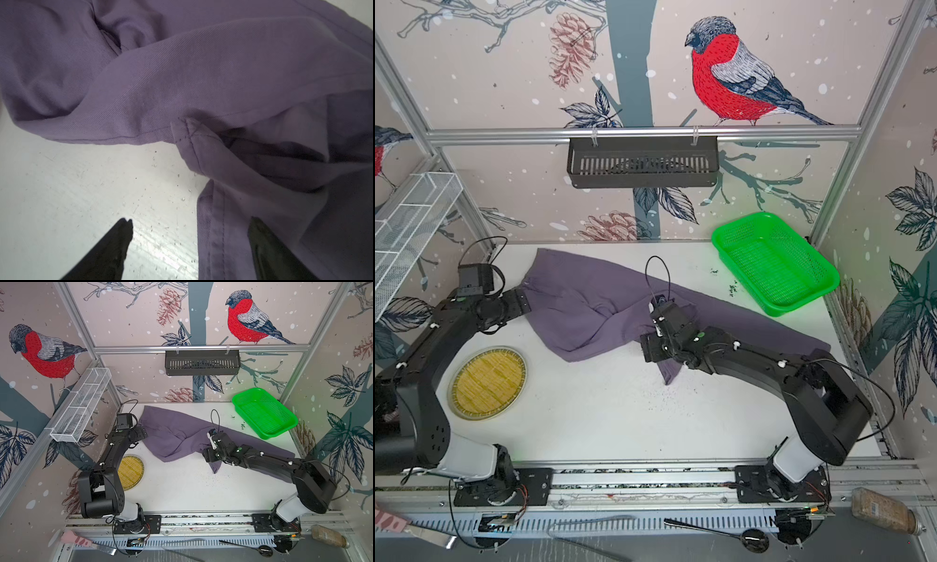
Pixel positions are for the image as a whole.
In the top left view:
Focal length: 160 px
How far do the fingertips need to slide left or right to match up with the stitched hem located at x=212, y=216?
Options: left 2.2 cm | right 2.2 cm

right 2.2 cm

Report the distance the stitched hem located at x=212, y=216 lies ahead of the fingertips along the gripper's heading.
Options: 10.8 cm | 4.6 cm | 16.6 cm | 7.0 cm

4.6 cm

